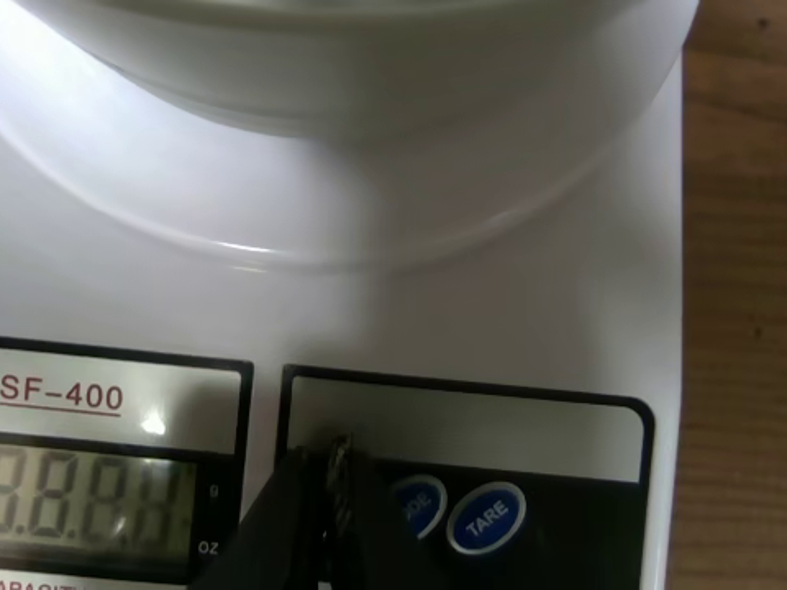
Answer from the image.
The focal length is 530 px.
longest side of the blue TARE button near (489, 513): 1.6 centimeters
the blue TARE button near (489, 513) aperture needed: 1.1 centimeters
